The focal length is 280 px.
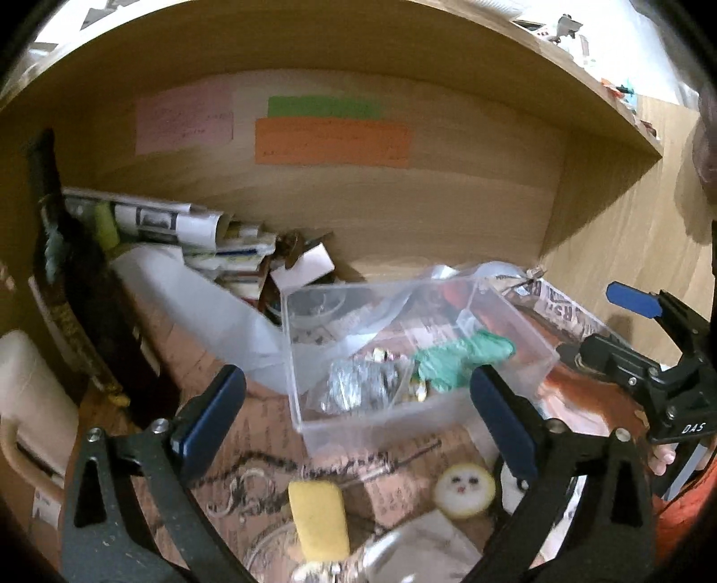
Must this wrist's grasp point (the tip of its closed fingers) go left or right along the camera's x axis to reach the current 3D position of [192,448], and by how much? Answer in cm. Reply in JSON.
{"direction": "left", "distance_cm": 4.8}

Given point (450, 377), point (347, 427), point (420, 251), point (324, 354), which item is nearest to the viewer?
point (347, 427)

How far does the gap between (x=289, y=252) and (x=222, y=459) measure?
0.227 m

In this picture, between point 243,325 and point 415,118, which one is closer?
point 243,325

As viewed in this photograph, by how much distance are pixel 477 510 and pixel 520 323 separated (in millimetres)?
207

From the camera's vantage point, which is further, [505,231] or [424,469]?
[505,231]

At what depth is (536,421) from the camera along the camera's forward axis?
6.5 centimetres

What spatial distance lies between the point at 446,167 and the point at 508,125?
0.462 ft

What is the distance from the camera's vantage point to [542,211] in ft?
1.399

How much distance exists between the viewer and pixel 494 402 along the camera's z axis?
8.4cm

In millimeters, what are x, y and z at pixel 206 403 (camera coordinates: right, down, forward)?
(-51, 38, 76)

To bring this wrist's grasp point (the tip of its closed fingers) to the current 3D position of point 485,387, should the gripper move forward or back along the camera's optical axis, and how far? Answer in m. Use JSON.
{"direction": "back", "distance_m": 0.038}

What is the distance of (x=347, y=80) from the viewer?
0.270 metres

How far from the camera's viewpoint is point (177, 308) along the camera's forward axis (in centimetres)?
21.6

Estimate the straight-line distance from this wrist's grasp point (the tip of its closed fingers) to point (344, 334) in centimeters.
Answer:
20.6

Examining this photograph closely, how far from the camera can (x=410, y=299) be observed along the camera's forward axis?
1.116 ft

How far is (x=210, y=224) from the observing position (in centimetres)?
21.5

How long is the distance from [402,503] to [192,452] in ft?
0.610

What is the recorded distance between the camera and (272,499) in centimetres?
16.4

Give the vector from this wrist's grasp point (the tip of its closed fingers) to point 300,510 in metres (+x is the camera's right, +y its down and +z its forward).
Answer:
(-0.039, 0.113, 0.008)

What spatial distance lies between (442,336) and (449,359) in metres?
0.088

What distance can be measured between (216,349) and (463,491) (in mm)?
247

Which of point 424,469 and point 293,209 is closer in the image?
point 424,469

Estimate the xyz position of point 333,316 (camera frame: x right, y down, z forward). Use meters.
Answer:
(-0.029, 0.033, 0.331)

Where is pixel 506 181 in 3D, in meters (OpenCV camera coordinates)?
(0.246, -0.180, 0.386)

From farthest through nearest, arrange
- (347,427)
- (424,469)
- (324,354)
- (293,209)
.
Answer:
(293,209)
(324,354)
(424,469)
(347,427)

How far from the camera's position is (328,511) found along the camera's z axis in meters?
0.141
